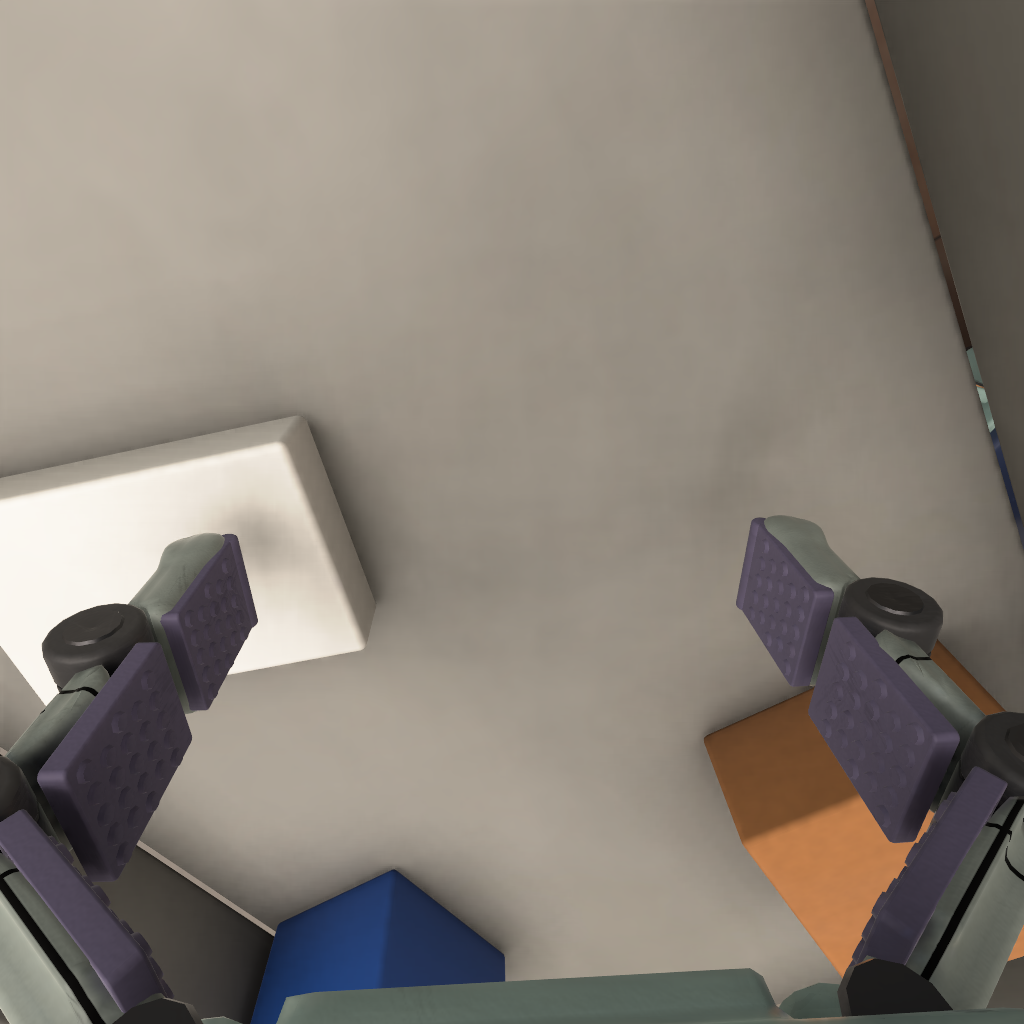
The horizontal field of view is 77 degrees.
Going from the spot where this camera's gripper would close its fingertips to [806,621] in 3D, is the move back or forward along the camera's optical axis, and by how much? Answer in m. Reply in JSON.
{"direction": "back", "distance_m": 0.025}

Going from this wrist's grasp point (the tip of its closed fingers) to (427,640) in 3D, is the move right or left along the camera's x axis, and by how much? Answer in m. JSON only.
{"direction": "left", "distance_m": 0.022}

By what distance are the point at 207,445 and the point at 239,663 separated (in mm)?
58

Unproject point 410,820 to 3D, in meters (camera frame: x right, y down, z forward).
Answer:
(-0.036, 0.110, 0.230)

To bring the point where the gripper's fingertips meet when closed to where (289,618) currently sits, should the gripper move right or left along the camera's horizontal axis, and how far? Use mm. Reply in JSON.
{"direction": "left", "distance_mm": 53}

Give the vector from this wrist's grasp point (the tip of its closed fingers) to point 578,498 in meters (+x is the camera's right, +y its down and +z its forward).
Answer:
(0.021, -0.016, 0.031)

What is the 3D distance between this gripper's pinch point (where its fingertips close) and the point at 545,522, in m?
0.037

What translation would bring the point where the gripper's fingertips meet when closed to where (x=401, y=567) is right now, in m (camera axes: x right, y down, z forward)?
(-0.028, 0.003, 0.039)

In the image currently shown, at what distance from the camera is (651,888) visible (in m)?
0.254

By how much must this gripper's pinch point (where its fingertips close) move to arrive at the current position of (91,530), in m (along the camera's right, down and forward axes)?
(-0.094, -0.008, 0.008)

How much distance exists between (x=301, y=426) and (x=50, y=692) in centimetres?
10.1

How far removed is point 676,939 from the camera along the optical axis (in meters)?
0.272

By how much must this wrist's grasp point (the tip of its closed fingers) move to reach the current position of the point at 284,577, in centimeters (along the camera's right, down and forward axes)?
(-5.2, 0.4, 1.6)

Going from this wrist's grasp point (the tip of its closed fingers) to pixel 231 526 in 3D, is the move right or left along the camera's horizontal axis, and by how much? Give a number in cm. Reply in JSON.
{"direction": "left", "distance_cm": 6.2}

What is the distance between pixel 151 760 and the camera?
0.323 feet

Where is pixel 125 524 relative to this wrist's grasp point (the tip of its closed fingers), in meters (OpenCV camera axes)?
(-0.086, -0.009, 0.008)

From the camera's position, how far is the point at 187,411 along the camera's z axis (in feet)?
0.511

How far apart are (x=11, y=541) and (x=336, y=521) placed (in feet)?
0.238

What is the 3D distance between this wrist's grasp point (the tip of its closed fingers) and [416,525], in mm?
41

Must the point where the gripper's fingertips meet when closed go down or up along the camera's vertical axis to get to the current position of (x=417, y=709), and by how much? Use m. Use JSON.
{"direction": "down", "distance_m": 0.051}
